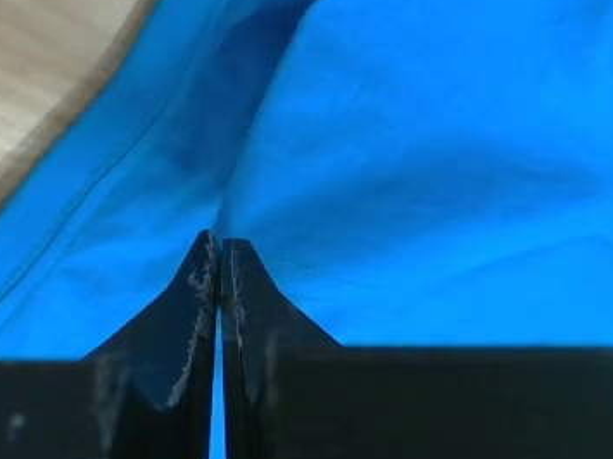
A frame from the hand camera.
Can you tell if point <176, 126> is more than 0.1m away from the camera? True or false?
True.
How far into the scene is point <463, 137>, counting from the camera, in m? Number only.
0.240
checking depth order, point <278, 33> or point <379, 235> nearer the camera?
point <278, 33>
What's the camera depth reading for point <577, 54>, in m? Number only.
0.243
Tell me the distance from the camera to point <458, 45>. Report lengths in m. Number only.
0.214
distance camera point <14, 31>
Report lengths in m. Number only.
0.150
Based on this photo, what's the distance between point <14, 31> and point <176, 126>, in m? Number only.
0.049
